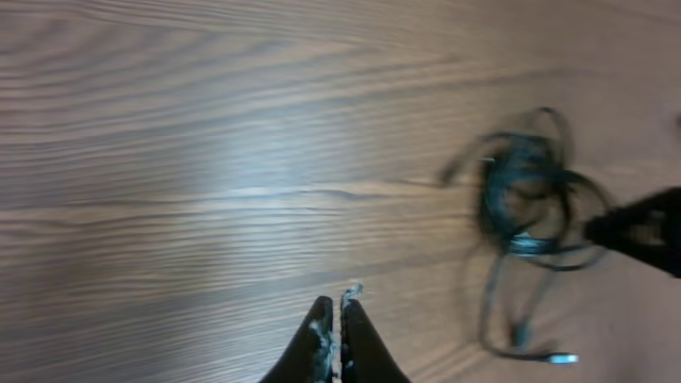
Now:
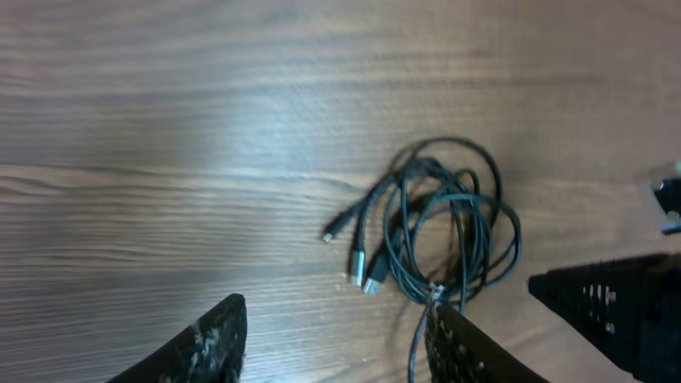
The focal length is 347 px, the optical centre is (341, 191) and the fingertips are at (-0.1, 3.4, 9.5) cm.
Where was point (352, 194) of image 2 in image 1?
[355, 201]
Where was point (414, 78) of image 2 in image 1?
[395, 87]
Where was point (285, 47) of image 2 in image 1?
[272, 73]
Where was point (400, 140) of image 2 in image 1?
[392, 146]
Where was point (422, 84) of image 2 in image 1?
[404, 92]
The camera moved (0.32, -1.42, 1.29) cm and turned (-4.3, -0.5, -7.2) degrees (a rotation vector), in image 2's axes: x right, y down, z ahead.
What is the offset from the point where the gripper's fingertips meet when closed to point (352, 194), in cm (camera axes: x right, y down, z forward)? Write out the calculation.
Same point in image 1: (355, 201)
Lens distortion: small
With the camera's turn undone = (355, 201) rotated by (4.3, 0.5, 7.2) degrees = (358, 177)
Shift in y = 177 - 194 = -17 px
Pixels from centre = 177 - 191 = -14 px
Depth = (focal length · move down - pixels from centre · move ahead) / shift = (347 · (-1.42) - (-14) · 1.29) / (-17) = (-492.74 - (-18.06)) / (-17) = -474.68 / (-17) = 27.9 cm
Right of the camera = (x - centre x) · depth / focal length = (352 - 341) · 27.9 / 347 = 0.9 cm
Down from the camera = (y - centre y) · depth / focal length = (194 - 191) · 27.9 / 347 = 0.2 cm
Offset = (right, down, depth) - fingertips = (0.9, 0.2, 27.9) - (-0.1, 3.4, 9.5) = (1.0, -3.2, 18.4) cm
Is that point where the fingertips would close? no
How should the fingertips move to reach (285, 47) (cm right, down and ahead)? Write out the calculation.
Same point in image 1: (272, 73)
Lens distortion: small
With the camera's turn undone = (272, 73) rotated by (4.3, 0.5, 7.2) degrees = (291, 36)
Shift in y = 36 - 47 = -11 px
Pixels from centre = 36 - 191 = -155 px
Depth = (focal length · move down - pixels from centre · move ahead) / shift = (347 · (-1.42) - (-155) · 1.29) / (-11) = (-492.74 - (-199.95)) / (-11) = -292.79 / (-11) = 26.6 cm
Right of the camera ≈ -4.3 cm
Down from the camera ≈ -11.2 cm
Offset = (right, down, depth) - fingertips = (-4.3, -11.2, 26.6) - (-0.1, 3.4, 9.5) = (-4.2, -14.6, 17.1) cm
Is that point where the fingertips would close? no
